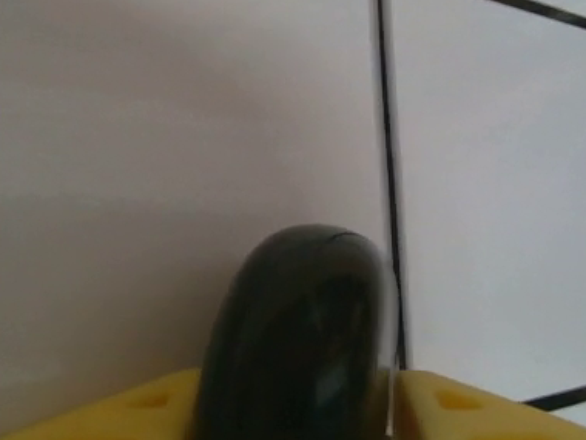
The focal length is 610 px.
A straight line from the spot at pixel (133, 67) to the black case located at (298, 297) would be five centimetres long.
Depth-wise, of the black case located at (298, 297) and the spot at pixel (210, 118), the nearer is the black case located at (298, 297).
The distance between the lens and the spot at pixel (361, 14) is thirteen centimetres.
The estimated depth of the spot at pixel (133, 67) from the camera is ten centimetres.
